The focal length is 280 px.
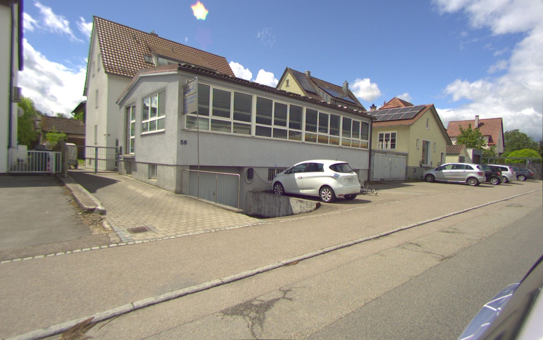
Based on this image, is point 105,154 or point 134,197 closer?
point 134,197

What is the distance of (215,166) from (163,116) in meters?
2.96

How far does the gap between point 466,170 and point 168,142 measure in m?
20.7

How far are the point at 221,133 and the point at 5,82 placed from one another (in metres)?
8.79

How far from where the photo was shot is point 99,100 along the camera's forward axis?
2144 cm

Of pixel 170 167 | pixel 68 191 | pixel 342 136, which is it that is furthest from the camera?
pixel 342 136

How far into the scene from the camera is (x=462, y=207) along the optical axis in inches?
401

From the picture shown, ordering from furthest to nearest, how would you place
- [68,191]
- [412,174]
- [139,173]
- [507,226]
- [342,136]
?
[412,174]
[342,136]
[139,173]
[68,191]
[507,226]

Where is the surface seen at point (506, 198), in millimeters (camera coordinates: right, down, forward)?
(11507, 1475, 13508)

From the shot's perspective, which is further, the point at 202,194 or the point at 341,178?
the point at 202,194

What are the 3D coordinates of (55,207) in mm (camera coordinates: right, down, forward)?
(-5053, 925, 6665)

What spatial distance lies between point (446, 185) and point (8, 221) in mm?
21976

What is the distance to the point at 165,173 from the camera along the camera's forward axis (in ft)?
37.6

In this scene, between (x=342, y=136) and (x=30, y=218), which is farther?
(x=342, y=136)

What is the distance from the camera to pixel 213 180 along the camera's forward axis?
12.0 metres

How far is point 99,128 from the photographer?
70.0 feet

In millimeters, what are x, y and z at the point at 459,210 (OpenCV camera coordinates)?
(6429, 1430, 9437)

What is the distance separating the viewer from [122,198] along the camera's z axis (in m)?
9.11

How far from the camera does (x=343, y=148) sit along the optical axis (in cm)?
1742

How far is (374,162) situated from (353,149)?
2.45 metres

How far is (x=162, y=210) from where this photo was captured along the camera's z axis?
24.9ft

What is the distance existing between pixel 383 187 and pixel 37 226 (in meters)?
15.7

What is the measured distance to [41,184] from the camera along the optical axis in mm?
9566
